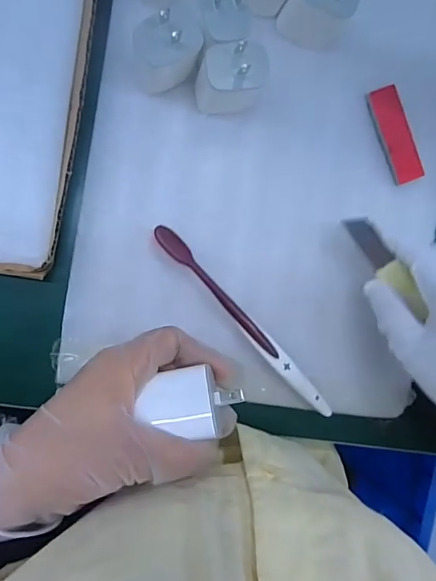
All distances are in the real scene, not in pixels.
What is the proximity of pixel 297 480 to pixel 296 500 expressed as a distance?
0.071 ft

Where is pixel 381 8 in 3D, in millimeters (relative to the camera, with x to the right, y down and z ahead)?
(126, -217, 330)

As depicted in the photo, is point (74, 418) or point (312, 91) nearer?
point (74, 418)

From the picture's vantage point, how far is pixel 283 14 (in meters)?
0.313

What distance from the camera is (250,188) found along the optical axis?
0.322m

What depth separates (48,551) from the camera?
0.709 ft

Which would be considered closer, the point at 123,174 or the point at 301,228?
the point at 123,174

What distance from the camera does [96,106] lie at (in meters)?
0.294

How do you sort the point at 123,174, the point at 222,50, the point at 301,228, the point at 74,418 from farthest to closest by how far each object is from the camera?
the point at 301,228, the point at 123,174, the point at 222,50, the point at 74,418

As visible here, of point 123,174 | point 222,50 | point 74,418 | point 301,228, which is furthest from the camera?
point 301,228

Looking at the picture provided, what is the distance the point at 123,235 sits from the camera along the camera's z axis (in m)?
0.302

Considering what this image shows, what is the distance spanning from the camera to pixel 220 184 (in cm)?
31.5

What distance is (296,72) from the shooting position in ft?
1.053

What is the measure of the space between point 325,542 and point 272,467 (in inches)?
2.08

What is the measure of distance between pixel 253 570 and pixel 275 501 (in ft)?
0.138

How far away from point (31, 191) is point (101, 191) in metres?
0.046

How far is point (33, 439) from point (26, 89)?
0.743 ft

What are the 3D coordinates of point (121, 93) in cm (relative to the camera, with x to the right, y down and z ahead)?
(-6.7, -13.7, 29.6)

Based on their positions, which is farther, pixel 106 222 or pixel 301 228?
pixel 301 228

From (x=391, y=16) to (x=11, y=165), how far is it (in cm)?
30.6

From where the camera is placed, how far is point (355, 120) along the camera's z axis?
1.094ft

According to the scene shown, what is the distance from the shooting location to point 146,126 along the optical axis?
0.301 metres

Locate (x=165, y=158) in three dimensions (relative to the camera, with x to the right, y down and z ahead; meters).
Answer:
(-0.037, -0.093, 0.303)
